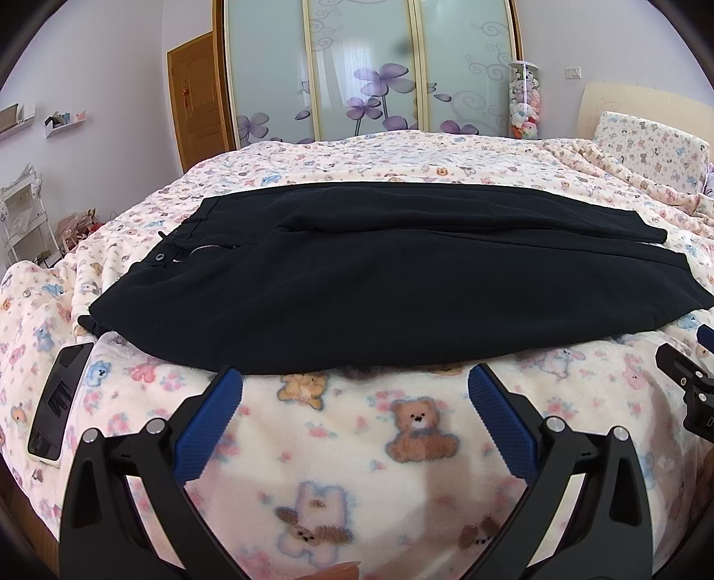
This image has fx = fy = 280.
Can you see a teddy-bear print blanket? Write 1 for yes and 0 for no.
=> 1
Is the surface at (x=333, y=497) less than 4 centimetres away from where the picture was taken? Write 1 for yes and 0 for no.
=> 0
